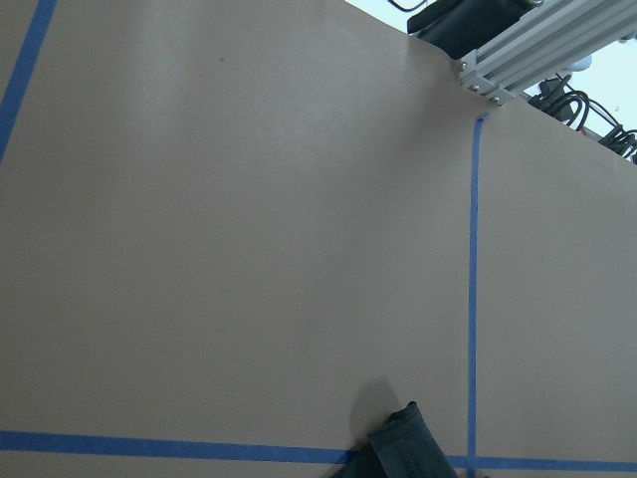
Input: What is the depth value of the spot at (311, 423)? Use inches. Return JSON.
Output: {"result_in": 13.3}
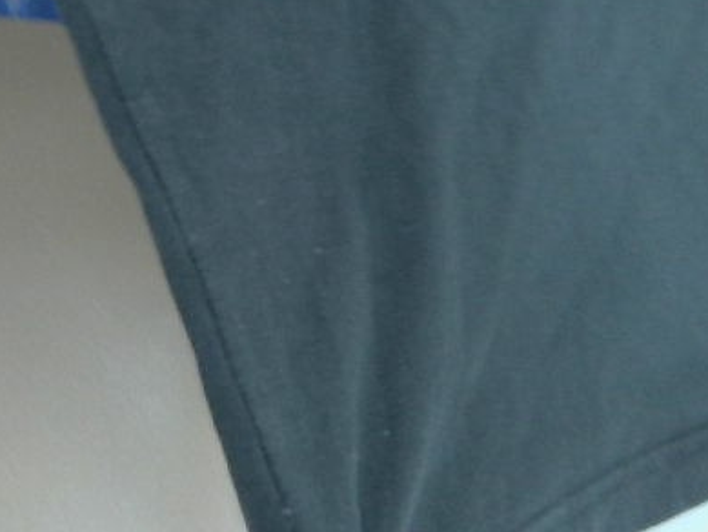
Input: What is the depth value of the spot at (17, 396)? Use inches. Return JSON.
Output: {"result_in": 11.8}
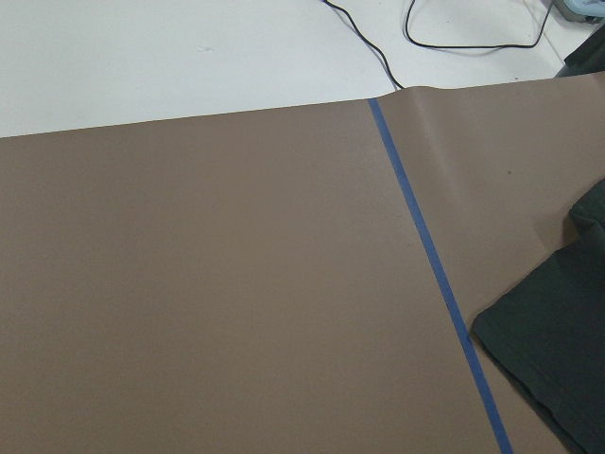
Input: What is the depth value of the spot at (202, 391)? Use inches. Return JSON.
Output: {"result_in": 13.1}
